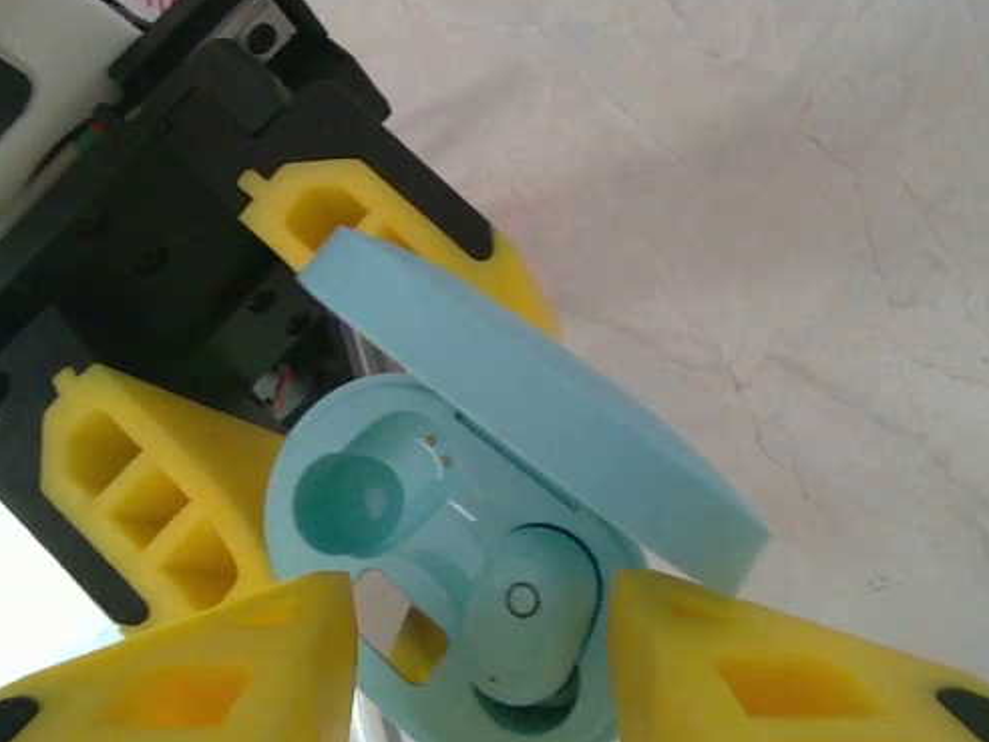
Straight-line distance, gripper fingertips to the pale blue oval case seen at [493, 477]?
1.8 cm
